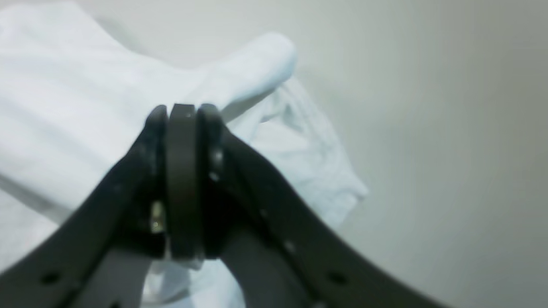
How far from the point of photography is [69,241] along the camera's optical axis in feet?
0.202

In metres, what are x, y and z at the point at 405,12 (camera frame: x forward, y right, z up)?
(0.278, 0.092, 0.102)

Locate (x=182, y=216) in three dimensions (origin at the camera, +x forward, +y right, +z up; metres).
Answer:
(0.092, -0.024, -0.016)

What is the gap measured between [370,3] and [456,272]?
0.197 metres

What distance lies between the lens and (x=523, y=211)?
291 millimetres

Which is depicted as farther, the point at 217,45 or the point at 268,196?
the point at 217,45

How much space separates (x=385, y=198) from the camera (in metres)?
0.263

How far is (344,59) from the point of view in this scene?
10.32 inches

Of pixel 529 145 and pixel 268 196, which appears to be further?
pixel 529 145

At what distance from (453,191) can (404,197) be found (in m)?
0.038

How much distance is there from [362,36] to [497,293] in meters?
0.204

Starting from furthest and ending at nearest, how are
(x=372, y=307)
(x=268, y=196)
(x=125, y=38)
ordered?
(x=125, y=38) → (x=268, y=196) → (x=372, y=307)

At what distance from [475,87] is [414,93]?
4.9 cm

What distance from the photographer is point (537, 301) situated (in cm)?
28.9

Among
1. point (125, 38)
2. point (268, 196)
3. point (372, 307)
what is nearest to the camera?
point (372, 307)

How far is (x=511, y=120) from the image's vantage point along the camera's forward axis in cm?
29.4

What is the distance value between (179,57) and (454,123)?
199 millimetres

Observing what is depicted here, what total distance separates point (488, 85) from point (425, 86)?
5.1 centimetres

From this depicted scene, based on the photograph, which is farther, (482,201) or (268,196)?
(482,201)

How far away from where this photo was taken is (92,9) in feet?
0.713

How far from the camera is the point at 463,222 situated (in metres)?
0.277

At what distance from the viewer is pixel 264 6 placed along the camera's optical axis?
0.249 m

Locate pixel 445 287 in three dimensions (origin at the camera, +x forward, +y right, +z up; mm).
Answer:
(270, 115, -92)
